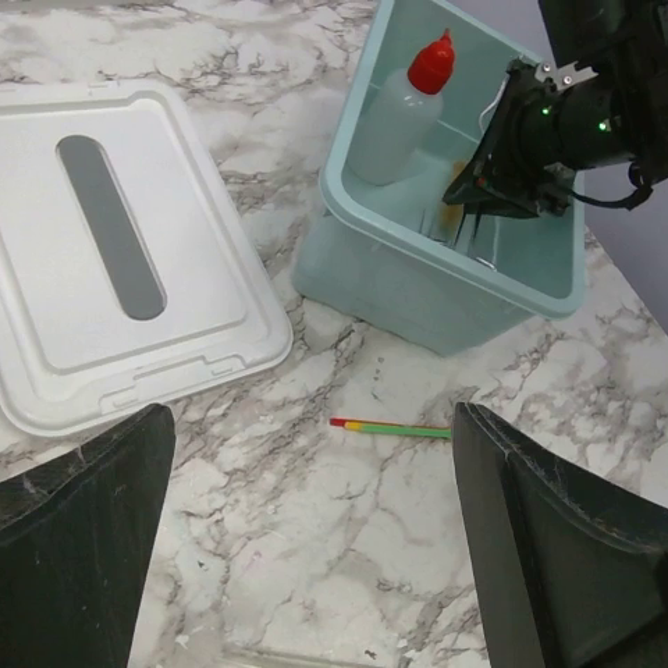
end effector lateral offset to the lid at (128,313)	14.9 cm left.
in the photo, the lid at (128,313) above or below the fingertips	Above.
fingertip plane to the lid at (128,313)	21.6 cm.
